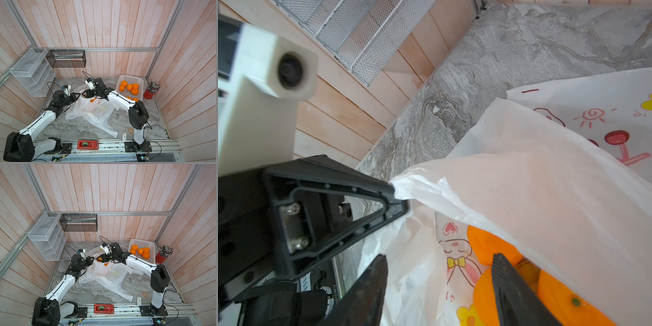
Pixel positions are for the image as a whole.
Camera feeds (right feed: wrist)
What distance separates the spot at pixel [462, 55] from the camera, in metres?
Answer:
0.468 metres.
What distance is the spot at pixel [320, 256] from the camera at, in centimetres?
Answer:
11.3 centimetres.
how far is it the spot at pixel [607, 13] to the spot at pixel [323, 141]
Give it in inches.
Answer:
26.6 inches.
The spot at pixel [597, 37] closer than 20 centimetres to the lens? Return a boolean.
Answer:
False
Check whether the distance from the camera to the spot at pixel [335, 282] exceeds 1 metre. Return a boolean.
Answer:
False
